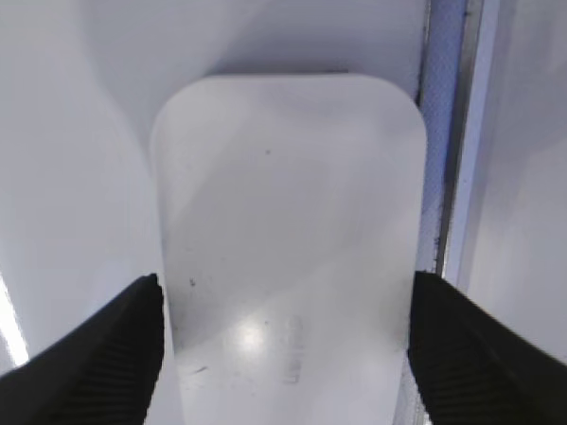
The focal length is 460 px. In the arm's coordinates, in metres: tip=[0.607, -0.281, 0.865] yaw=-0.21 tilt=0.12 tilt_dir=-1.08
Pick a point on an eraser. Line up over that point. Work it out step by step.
Eraser: at (288, 214)
Going straight down, the gripper lands at: (285, 303)
Gap right in the picture: about 0.001 m
Gap up in the picture: about 0.025 m
Picture right, in the arm's axes = (cos(yaw), sin(yaw)) = (cos(-0.21), sin(-0.21)) = (0.978, -0.208)
Picture up, in the arm's axes = (-sin(yaw), cos(yaw)) = (0.208, 0.978)
Move = gap right * picture right + gap up * picture up = 0.001 * (0.978, -0.208) + 0.025 * (0.208, 0.978) = (0.006, 0.024) m
Goal = tip + move = (0.607, -0.281) + (0.006, 0.024) = (0.613, -0.257) m
Distance to move = sqrt(0.006^2 + 0.024^2) = 0.025 m
Already lined up (within 0.02 m)? 0.025 >= 0.02, so no
